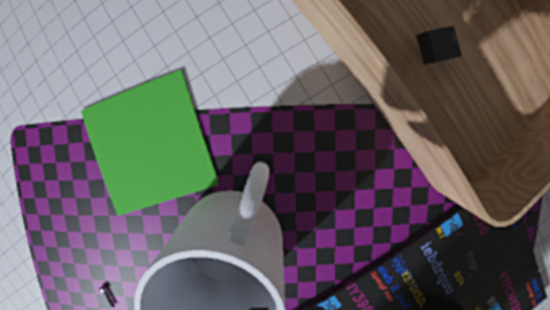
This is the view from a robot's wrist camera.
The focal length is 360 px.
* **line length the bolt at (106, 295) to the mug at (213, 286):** 105 mm
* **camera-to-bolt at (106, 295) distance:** 284 mm
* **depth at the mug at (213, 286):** 270 mm
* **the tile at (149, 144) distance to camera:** 264 mm
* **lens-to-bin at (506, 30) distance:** 248 mm
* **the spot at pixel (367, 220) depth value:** 277 mm
